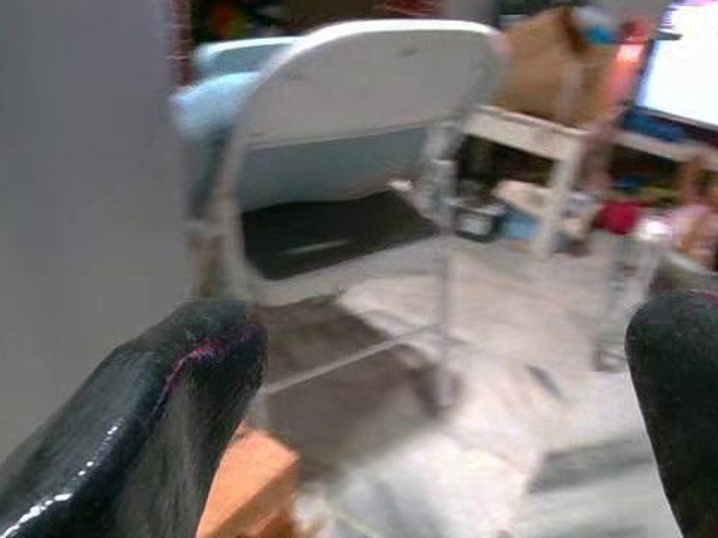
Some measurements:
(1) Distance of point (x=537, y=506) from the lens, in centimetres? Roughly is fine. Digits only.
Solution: 99
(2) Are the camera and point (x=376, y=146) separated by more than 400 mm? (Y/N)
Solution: Y
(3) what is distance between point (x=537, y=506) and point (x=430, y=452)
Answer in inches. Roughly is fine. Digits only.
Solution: 8
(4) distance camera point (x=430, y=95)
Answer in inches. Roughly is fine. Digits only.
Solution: 34
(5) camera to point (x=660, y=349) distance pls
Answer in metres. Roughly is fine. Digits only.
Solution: 0.08
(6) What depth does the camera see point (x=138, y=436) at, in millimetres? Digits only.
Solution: 61
